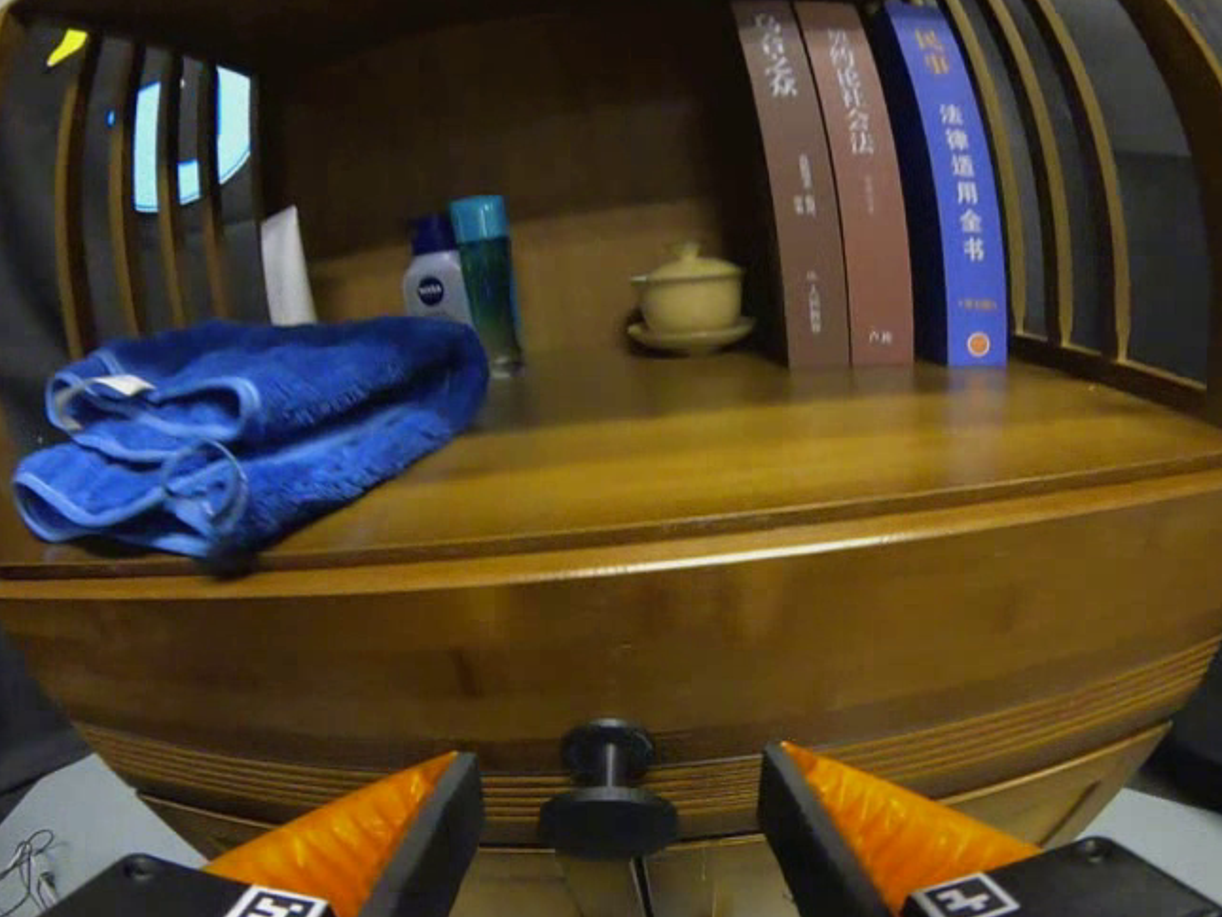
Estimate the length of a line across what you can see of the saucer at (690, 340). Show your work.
Actual size ≈ 7.4 cm
Edges: (631, 337), (745, 334)
Apparent size = sqrt((745 - 631)^2 + (337 - 334)^2) = 114 px
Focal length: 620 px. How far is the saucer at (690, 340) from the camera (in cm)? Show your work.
Depth = focal length * actual size / apparent size = 620 * 7.4 / 114 = 40.2 cm
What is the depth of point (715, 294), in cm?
36.6
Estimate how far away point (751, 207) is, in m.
0.419
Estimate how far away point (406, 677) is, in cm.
15.6
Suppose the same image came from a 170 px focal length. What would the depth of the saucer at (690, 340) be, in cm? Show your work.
Depth = focal length * actual size / apparent size = 170 * 7.4 / 114 = 11.0 cm
